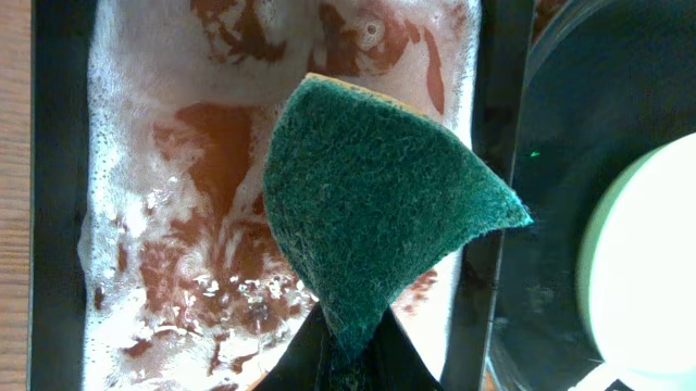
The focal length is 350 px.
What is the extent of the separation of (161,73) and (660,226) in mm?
323

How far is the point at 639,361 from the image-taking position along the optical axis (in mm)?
253

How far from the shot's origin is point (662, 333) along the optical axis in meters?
0.257

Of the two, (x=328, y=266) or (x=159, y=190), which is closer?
(x=328, y=266)

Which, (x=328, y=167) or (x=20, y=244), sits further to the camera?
(x=20, y=244)

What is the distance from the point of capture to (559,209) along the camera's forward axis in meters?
0.220

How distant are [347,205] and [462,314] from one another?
0.443ft

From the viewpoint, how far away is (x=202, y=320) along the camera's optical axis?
0.161 metres

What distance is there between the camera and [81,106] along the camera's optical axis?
5.35 inches

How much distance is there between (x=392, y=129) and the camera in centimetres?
8.1

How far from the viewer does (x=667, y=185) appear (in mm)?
243

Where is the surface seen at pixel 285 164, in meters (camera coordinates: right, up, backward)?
(-0.016, 0.008, -0.087)

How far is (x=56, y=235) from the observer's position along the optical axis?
0.127 metres

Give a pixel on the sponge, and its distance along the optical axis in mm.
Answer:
[370,206], 84 mm

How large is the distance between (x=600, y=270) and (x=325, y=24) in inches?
9.06

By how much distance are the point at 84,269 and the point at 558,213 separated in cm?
25.3

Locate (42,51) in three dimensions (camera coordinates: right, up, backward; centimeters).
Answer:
(-9.9, 4.7, -11.2)

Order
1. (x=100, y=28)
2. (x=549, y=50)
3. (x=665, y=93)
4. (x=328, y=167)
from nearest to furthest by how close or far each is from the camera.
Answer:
(x=328, y=167), (x=100, y=28), (x=549, y=50), (x=665, y=93)
